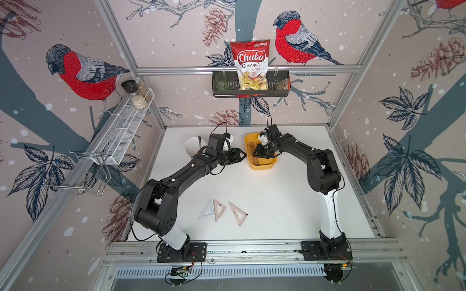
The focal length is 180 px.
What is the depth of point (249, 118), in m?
1.243
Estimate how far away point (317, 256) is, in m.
0.729
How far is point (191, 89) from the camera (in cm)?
107.6
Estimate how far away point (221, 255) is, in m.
0.739
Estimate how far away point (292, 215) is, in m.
0.847
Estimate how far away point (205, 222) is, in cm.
83.9
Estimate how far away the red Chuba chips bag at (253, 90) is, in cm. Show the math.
True size ≈ 15.3 cm
Edge pixels: (238, 90), (268, 89)
Size in the image = √((268 - 238)² + (90 - 89)²) = 30 px
Distance = focal length · true size / size in the image = 180 · 15.3 / 30 = 91.8 cm
